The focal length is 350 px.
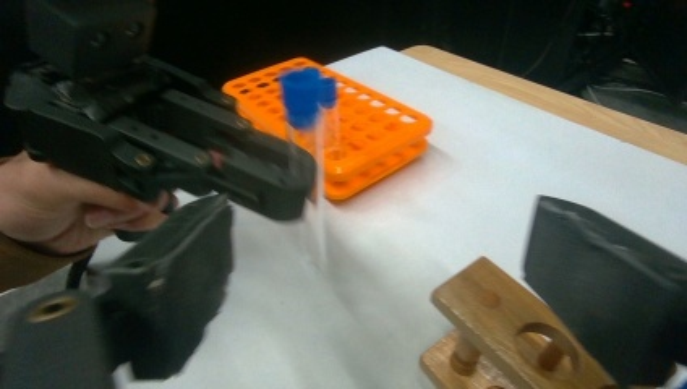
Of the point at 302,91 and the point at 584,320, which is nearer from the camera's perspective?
the point at 584,320

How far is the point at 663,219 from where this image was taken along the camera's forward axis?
11.22 inches

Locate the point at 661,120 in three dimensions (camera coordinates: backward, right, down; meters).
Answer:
(-1.444, 1.316, -0.302)

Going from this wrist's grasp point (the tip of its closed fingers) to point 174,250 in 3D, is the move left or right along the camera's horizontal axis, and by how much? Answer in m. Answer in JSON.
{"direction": "left", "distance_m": 0.040}

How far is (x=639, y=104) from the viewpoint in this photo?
1.551m

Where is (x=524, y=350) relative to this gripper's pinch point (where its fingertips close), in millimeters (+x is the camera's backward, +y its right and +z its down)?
(-25, 62, 55)

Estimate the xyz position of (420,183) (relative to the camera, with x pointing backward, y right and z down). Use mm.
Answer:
(-343, 75, -10)

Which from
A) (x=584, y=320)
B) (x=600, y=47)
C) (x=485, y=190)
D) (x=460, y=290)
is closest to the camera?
(x=584, y=320)

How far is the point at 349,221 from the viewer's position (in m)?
0.313

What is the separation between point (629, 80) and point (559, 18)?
0.768 m

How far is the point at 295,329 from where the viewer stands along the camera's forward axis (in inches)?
9.52

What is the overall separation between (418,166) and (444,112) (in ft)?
0.373

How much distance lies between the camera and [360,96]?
39.4 cm

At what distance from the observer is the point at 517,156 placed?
14.24 inches

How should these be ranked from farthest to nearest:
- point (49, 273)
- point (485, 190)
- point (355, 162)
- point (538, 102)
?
point (538, 102), point (485, 190), point (355, 162), point (49, 273)

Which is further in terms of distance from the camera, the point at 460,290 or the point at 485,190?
the point at 485,190

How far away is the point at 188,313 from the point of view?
0.230 ft

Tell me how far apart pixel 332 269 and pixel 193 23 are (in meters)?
1.031

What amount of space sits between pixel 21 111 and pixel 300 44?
1270mm

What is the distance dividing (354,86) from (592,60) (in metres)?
1.676

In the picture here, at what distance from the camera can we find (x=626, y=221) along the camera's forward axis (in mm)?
287

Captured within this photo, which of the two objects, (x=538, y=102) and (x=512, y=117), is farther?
(x=538, y=102)

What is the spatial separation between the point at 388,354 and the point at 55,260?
0.214 m

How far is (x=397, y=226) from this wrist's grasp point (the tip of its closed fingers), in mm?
197

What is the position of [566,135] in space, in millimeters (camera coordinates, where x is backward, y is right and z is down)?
(-381, 243, -64)

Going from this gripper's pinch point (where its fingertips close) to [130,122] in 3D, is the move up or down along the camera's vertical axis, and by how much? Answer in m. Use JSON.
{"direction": "up", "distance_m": 0.038}

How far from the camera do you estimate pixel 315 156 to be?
0.473ft
